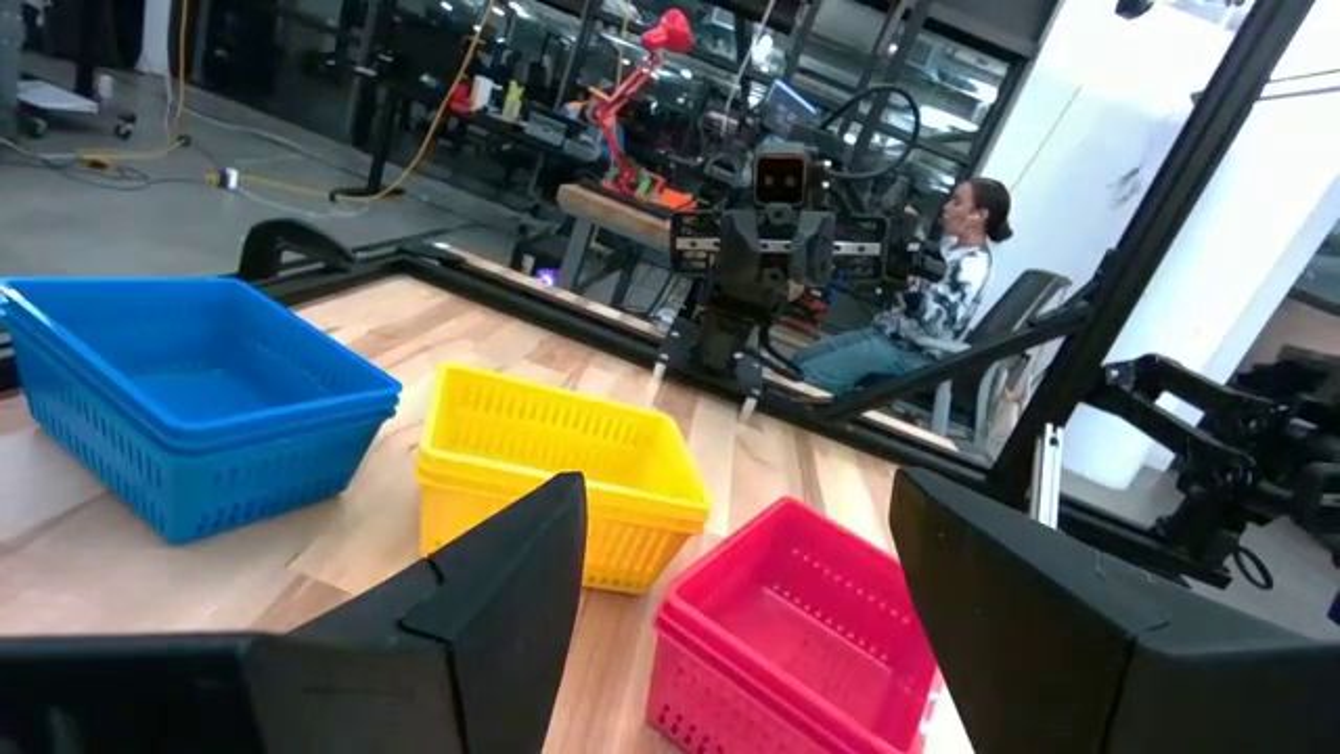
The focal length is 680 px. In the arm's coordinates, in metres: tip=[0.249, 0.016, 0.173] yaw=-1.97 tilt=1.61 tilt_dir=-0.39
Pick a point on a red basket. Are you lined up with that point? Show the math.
Red basket: at (798, 650)
Where the gripper would land, going straight down: below the image
Error right in the image: about 0.124 m
Error up in the image: about 0.208 m
Image right, in the arm's axes = (cos(yaw), sin(yaw)) = (cos(-1.97), sin(-1.97)) = (-0.389, -0.921)
Image up, in the arm's axes = (-sin(yaw), cos(yaw)) = (0.921, -0.389)
Move = error right * image right + error up * image up = 0.124 * (-0.389, -0.921) + 0.208 * (0.921, -0.389) = (0.143, -0.195) m
Target = tip + move = (0.249, 0.016) + (0.143, -0.195) = (0.392, -0.179) m
Distance to move = sqrt(0.143^2 + (-0.195)^2) = 0.242 m
Lined up (within 0.02 m)? 0.242 >= 0.02, so no
